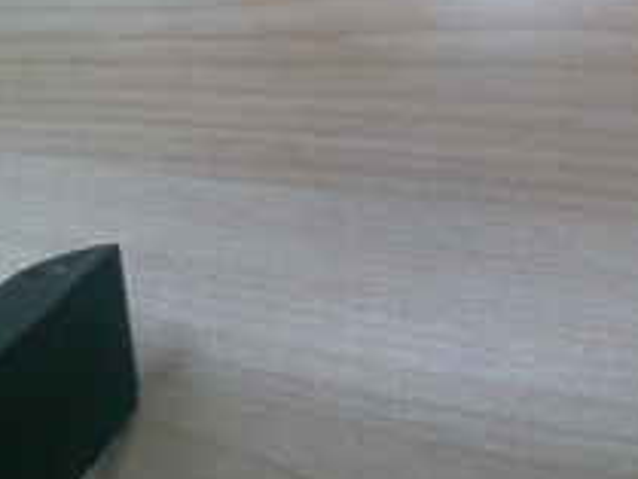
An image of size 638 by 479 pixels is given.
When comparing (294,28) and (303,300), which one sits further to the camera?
(294,28)

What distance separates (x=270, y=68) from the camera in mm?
123

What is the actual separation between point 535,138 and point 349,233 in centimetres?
3.6

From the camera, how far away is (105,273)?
7.9cm

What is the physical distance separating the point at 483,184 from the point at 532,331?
0.085 feet

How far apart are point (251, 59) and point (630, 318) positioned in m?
0.080

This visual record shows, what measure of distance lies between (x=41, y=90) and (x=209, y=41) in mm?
31

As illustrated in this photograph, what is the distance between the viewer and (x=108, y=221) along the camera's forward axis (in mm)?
112

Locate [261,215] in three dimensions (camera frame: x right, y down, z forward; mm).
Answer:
(-9, -4, 109)

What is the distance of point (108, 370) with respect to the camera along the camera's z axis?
3.11 inches

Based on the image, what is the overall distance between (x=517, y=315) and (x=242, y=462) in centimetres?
4.4

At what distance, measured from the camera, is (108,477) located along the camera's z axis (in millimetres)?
94

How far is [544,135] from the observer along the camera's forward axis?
110 mm

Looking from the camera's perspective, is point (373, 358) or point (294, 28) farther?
point (294, 28)

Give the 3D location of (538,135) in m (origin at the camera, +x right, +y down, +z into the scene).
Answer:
(0.038, -0.018, 0.110)

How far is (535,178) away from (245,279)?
0.050 meters

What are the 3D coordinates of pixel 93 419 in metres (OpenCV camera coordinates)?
(-0.025, 0.020, 0.077)

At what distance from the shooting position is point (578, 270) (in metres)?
0.099

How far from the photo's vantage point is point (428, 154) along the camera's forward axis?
0.111 meters

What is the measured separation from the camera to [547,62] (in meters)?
0.117

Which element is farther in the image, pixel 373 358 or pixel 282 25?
pixel 282 25
